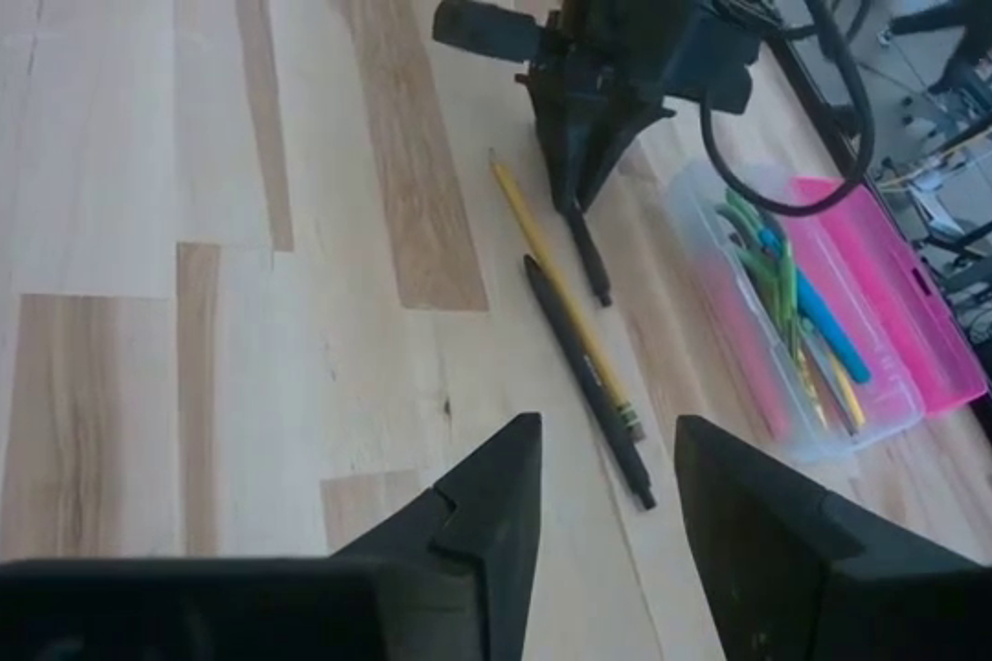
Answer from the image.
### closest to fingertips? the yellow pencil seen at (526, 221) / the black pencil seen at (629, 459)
The black pencil

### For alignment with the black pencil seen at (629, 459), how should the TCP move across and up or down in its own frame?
2.6 cm to the right; 10.6 cm down

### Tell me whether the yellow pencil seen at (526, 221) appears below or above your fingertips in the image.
Above

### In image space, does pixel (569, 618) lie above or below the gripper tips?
Below

